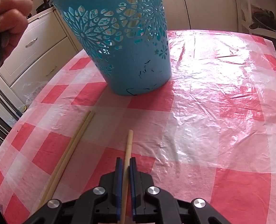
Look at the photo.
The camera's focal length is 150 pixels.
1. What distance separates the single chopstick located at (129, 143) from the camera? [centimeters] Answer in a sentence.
The picture puts the single chopstick located at (129, 143) at a depth of 14.3 centimeters.
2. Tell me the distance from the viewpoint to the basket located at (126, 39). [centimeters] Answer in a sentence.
The distance from the camera to the basket located at (126, 39) comes out to 13.5 centimeters.
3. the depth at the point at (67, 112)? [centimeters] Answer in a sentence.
From the viewpoint of this photo, the point at (67, 112) is 21.6 centimeters away.
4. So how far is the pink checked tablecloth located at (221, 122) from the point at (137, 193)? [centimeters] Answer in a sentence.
The segment joining the pink checked tablecloth located at (221, 122) and the point at (137, 193) has a length of 10.7 centimeters.
